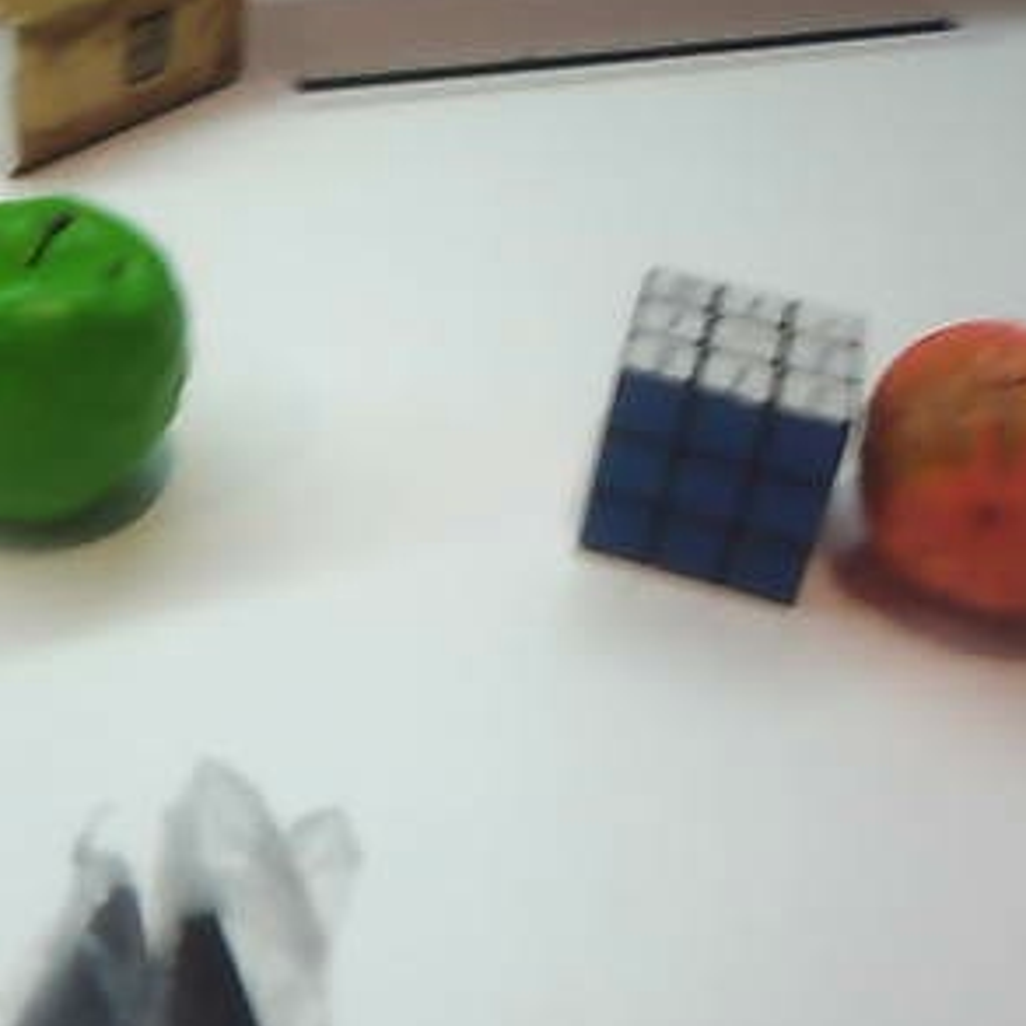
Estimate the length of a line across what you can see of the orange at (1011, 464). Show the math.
Physical span ≈ 7.1 cm
Edges: (1011, 323), (1011, 614)
Span in pixels = 614 − 323 = 291 px
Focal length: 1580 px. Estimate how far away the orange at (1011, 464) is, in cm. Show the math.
Depth = focal length × physical span / span in pixels = 1580 × 7.1 / 291 = 38.5 cm
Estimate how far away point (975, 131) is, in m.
0.691
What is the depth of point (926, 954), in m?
0.320
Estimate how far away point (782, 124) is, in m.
0.678
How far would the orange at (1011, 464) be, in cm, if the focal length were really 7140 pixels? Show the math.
Depth = focal length × physical span / span in pixels = 7140 × 7.1 / 291 = 174.2 cm
